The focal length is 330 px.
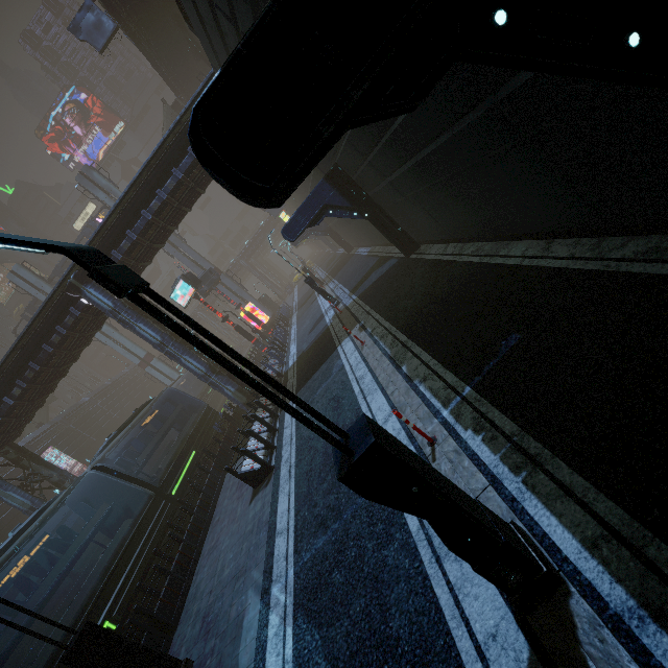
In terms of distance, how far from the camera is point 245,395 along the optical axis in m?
20.4

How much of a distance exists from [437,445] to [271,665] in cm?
454

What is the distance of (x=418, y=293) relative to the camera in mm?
11125

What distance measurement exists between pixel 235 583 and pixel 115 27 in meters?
36.6

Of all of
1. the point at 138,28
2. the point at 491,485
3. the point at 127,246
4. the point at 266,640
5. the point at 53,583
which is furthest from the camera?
the point at 138,28

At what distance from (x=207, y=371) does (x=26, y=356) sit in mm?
9531

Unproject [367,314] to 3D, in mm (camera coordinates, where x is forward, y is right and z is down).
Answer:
(14094, 1431, -815)

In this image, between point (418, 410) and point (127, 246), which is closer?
point (418, 410)

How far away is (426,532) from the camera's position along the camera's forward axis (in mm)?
4812

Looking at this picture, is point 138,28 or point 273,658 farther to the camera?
point 138,28

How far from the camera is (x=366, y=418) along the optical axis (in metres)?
3.05

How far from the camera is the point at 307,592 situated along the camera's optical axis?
5973 millimetres

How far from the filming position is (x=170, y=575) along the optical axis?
33.3ft

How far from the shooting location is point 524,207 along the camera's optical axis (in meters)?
7.14

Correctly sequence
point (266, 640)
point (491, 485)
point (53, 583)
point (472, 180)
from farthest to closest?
1. point (53, 583)
2. point (472, 180)
3. point (266, 640)
4. point (491, 485)

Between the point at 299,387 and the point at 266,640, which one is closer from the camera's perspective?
the point at 266,640

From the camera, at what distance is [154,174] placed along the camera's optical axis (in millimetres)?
16781

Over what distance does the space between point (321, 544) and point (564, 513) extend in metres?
4.55

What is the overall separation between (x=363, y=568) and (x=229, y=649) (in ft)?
12.8

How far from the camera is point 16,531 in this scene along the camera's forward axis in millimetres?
10555

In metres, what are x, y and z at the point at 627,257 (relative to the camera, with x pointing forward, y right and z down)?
(5.17, 4.55, -1.19)

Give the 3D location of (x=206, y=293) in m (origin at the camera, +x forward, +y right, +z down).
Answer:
(32.84, -12.57, -3.95)

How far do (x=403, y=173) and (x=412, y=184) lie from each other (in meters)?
0.41
